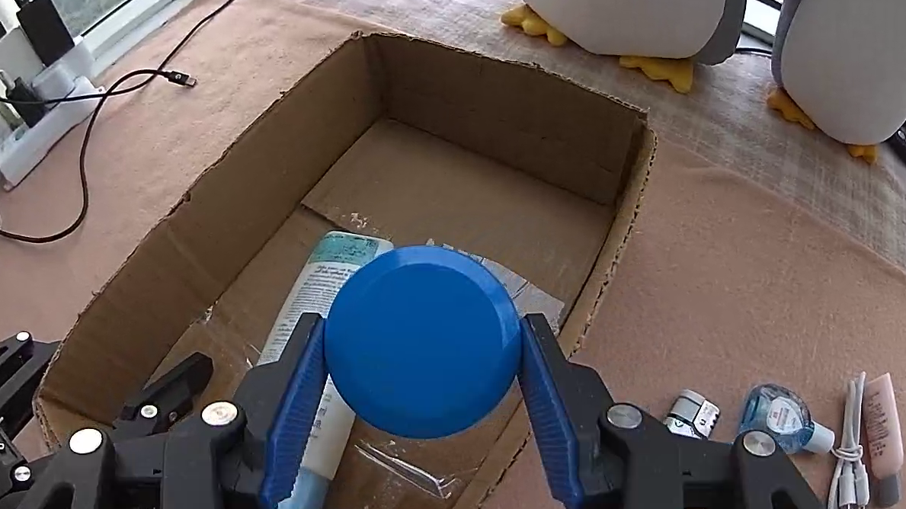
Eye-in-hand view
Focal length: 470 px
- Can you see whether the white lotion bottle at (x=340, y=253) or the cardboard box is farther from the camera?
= cardboard box
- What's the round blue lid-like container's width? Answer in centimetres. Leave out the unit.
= 4.6
